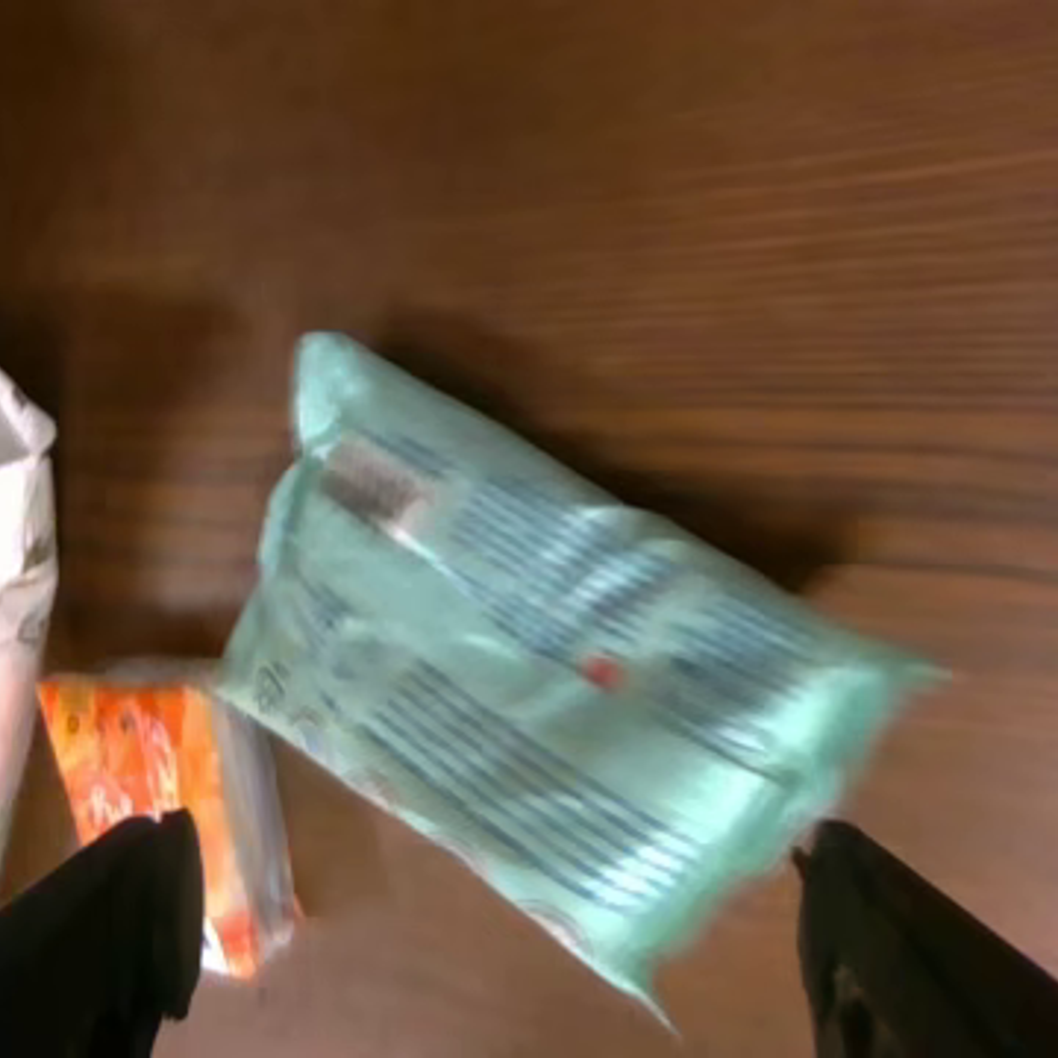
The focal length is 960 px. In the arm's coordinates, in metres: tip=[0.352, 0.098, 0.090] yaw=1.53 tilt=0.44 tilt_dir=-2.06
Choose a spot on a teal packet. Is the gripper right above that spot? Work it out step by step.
Teal packet: pixel (530, 665)
Where the gripper would land: (639, 644)
Error right in the picture ≈ -0.018 m
Error up in the picture ≈ -0.007 m
Picture right, in the arm's axes = (cos(yaw), sin(yaw)) = (cos(1.53), sin(1.53)) = (0.041, 0.999)
Picture up, in the arm's axes = (-sin(yaw), cos(yaw)) = (-0.999, 0.041)
Move = error right × picture right + error up × picture up = -0.018 × (0.041, 0.999) + (-0.007) × (-0.999, 0.041) = (0.006, -0.018) m
Target = tip + move = (0.352, 0.098) + (0.006, -0.018) = (0.358, 0.080) m
Distance to move = √(0.006² + (-0.018)²) = 0.019 m
Lined up (within 0.02 m)? 0.019 < 0.02, so yes
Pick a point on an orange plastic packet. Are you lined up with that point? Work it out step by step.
Orange plastic packet: pixel (160, 750)
Where the gripper would land: (639, 644)
Error right in the picture ≈ -0.110 m
Error up in the picture ≈ -0.047 m
Picture right, in the arm's axes = (cos(yaw), sin(yaw)) = (cos(1.53), sin(1.53)) = (0.041, 0.999)
Picture up, in the arm's axes = (-sin(yaw), cos(yaw)) = (-0.999, 0.041)
Move = error right × picture right + error up × picture up = -0.110 × (0.041, 0.999) + (-0.047) × (-0.999, 0.041) = (0.042, -0.112) m
Target = tip + move = (0.352, 0.098) + (0.042, -0.112) = (0.394, -0.014) m
Distance to move = √(0.042² + (-0.112)²) = 0.120 m
Lined up (within 0.02 m)? 0.120 ≥ 0.02, so no
